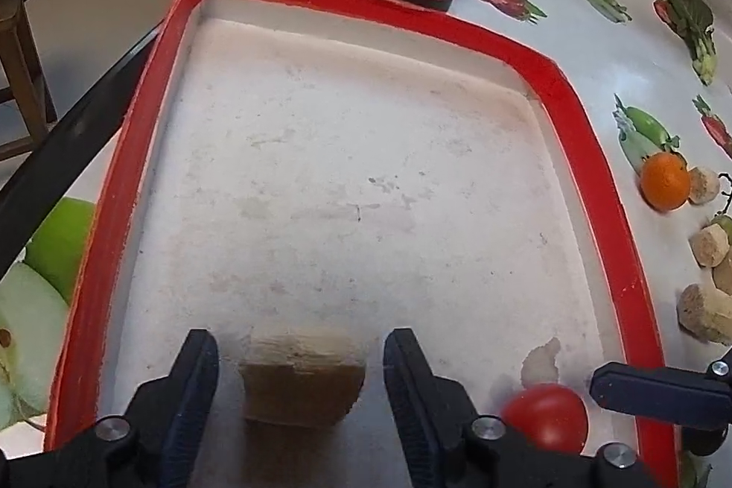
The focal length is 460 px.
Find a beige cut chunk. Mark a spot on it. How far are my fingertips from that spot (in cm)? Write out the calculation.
Where the fingertips would meet: at (299, 343), depth ~ 13.1 cm
Beige cut chunk: at (304, 378), depth ~ 11.0 cm
Ahead = object depth - fingertip depth = 11.0 - 13.1 = -2.1 cm
Right of the fingertips ~ 0.1 cm
Down from the fingertips ~ 0.4 cm
Total distance = sqrt(ahead**2 + right**2 + down**2) = sqrt((-2.1)**2 + 0.1**2 + 0.4**2) = 2.1 cm
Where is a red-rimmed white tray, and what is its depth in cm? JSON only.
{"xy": [361, 163], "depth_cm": 18.5}
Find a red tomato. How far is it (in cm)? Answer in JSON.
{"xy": [547, 412], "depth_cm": 12.0}
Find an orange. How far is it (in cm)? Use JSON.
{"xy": [663, 173], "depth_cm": 20.9}
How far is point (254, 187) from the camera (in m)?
0.17
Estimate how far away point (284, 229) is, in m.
0.16
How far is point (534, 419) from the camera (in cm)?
12.0
